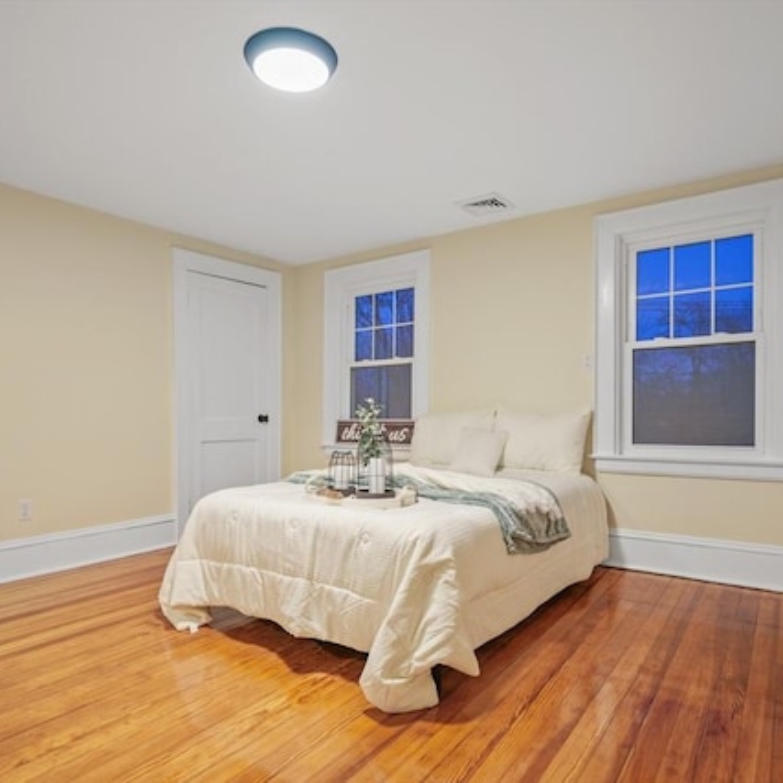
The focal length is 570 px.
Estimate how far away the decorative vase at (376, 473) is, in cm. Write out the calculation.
Endpoints: (375, 457), (375, 495)
True size ≈ 17.4 cm
Apparent size = 495 - 457 = 38 px
Depth = focal length · true size / apparent size = 570 · 17.4 / 38 = 261.0 cm
